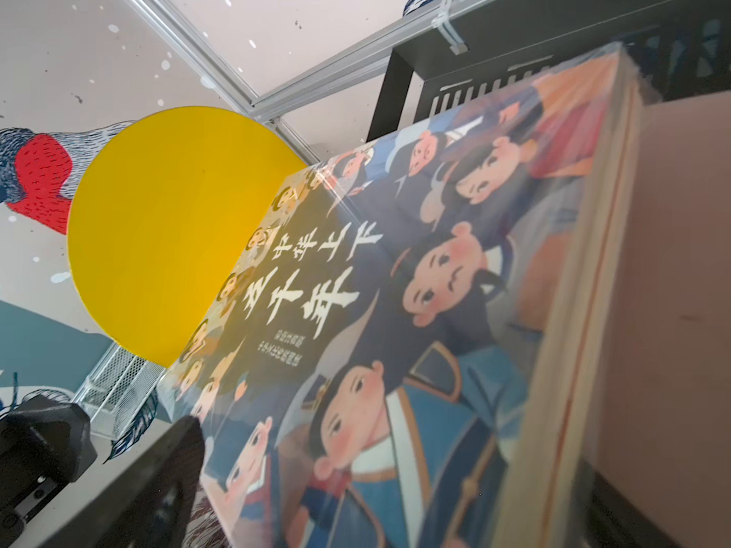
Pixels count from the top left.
Prompt: Is the book at 401,331 left or right of the robot hand? Format: JSON
Response: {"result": "right"}

Prompt: find the forward offset of the book at 401,331 from the fingertips along the approach axis
[inches] Format: JSON
Response: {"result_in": 0.8}

